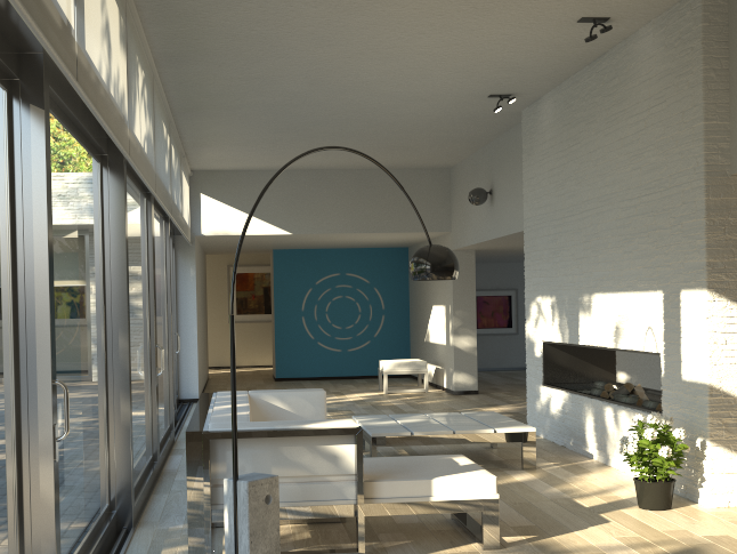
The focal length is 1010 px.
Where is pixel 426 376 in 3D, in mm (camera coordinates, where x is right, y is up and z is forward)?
(802, -1388, 14120)

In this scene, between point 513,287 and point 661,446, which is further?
point 513,287

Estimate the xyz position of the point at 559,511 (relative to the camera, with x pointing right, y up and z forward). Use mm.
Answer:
(1124, -1378, 5955)

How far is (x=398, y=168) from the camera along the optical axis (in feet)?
44.6

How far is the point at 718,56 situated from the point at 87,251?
379 centimetres

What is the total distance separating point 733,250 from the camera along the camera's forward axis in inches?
238

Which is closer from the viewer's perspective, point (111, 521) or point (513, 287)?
point (111, 521)

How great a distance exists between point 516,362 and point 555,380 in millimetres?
9282

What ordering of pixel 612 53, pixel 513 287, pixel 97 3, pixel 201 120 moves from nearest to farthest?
pixel 97 3, pixel 612 53, pixel 201 120, pixel 513 287

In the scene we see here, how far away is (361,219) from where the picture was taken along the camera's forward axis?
534 inches

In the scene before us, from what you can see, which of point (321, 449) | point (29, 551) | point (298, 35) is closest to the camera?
point (29, 551)

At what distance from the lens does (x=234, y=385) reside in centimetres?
441

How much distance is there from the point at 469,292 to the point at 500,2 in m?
7.72

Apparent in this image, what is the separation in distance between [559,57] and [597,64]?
0.31m

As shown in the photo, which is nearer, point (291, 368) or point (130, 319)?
point (130, 319)

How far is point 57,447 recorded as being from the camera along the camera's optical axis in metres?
3.80

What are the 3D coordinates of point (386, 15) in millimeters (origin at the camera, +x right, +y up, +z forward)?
(108, 1638, 6442)

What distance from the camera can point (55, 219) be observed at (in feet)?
13.7

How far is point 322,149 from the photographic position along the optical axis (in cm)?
495

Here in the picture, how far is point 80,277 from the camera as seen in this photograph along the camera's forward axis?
4.80m

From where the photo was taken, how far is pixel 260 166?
13.0m

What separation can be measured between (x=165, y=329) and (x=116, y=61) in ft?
14.3

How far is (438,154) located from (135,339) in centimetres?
676
